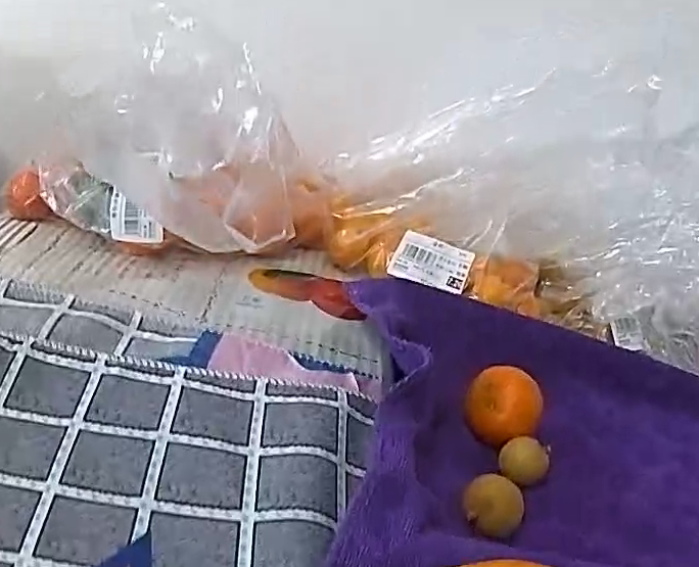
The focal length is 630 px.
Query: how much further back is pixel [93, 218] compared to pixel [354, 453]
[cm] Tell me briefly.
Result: From the camera, pixel [93, 218] is more distant than pixel [354, 453] by 8.6 cm.
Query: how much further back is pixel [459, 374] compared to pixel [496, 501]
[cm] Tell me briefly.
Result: From the camera, pixel [459, 374] is more distant than pixel [496, 501] by 10.5 cm.
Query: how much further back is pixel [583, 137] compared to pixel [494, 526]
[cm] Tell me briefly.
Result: From the camera, pixel [583, 137] is more distant than pixel [494, 526] by 19.3 cm.
